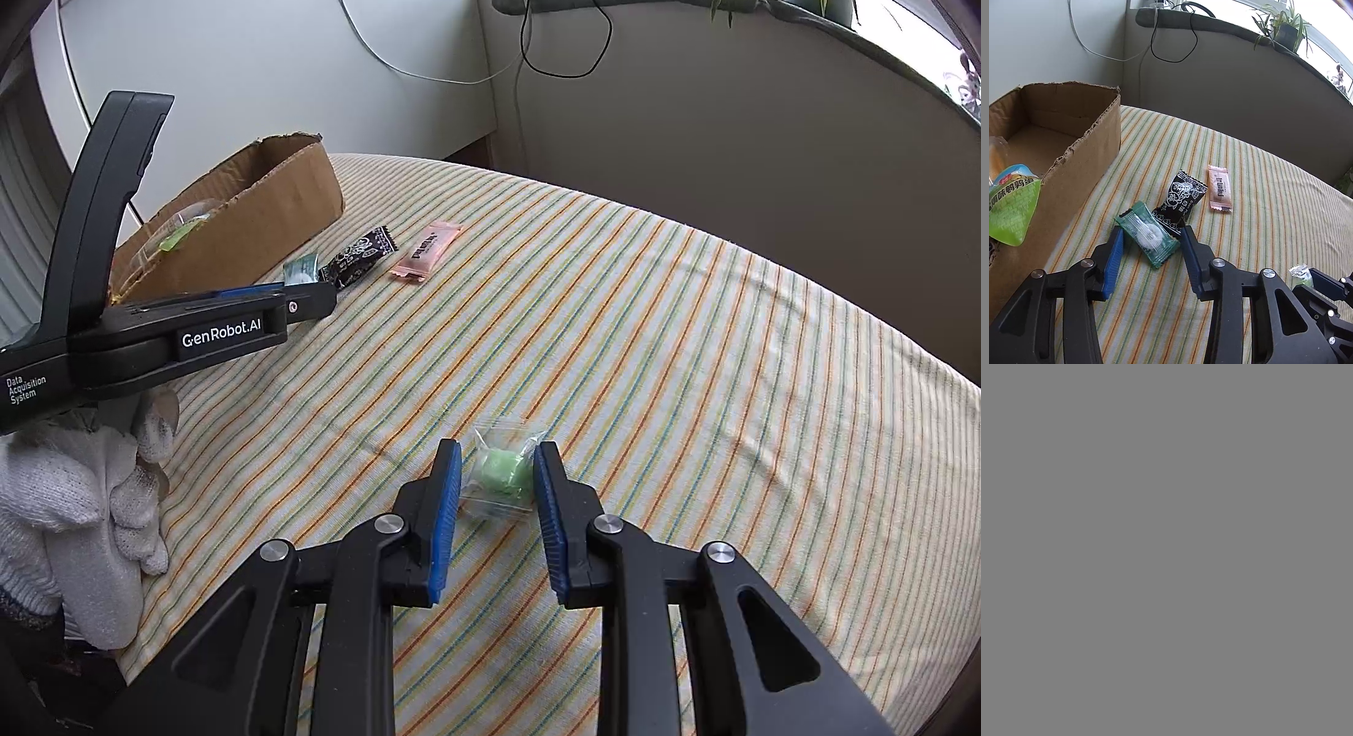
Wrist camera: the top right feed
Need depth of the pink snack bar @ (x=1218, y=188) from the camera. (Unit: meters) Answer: 0.155
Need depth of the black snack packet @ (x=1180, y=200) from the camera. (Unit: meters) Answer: 0.131
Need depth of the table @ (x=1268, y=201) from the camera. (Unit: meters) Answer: 0.162
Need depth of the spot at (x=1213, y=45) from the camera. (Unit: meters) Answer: 0.395
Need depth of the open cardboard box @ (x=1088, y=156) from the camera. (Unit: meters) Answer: 0.098
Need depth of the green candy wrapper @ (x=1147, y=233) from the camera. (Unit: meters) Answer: 0.110
